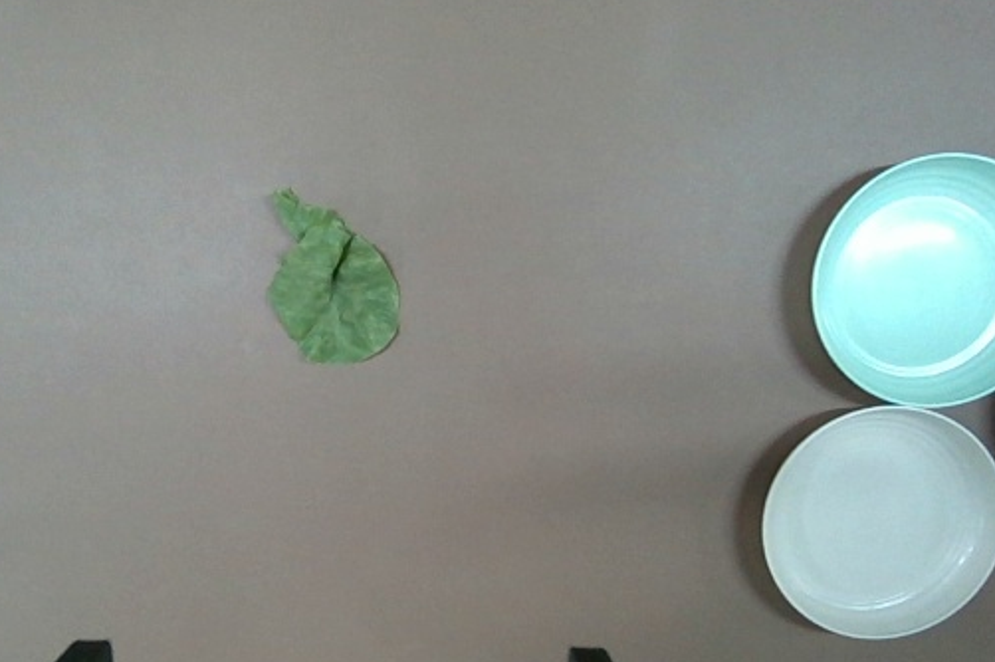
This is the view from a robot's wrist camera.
Question: What's the minimum gripper opening that fits around the lettuce near [333, 288] (cm)? No need to be exact. Reply in plain English.
Answer: A grasp on the lettuce near [333, 288] requires a jaw opening of about 10 cm.

Question: What is the depth value of the lettuce near [333, 288] (cm)? No need to be exact. Reply in plain English.
Answer: The depth of the lettuce near [333, 288] is 63 cm.

